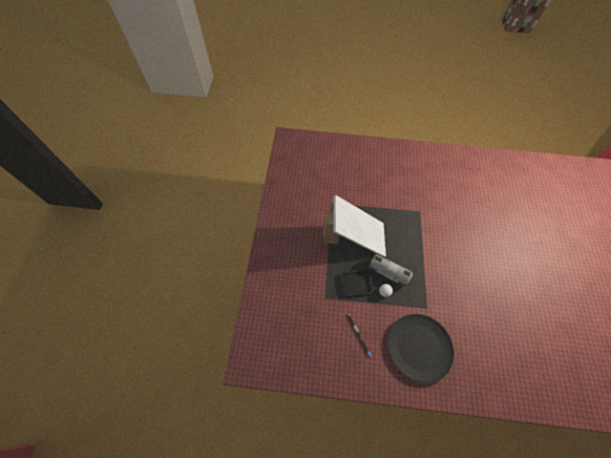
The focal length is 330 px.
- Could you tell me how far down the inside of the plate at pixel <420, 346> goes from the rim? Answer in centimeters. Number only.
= 1
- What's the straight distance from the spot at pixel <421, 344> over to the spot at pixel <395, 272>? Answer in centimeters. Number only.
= 23
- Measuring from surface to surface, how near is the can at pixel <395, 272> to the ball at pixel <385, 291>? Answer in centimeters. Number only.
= 2
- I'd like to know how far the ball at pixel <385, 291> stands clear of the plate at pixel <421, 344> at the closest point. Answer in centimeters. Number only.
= 7
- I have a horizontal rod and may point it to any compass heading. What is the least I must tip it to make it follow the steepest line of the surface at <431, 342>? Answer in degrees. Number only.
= 0
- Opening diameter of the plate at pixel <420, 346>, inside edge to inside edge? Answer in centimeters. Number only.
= 19
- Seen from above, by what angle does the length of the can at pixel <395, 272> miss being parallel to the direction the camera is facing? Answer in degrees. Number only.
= 63
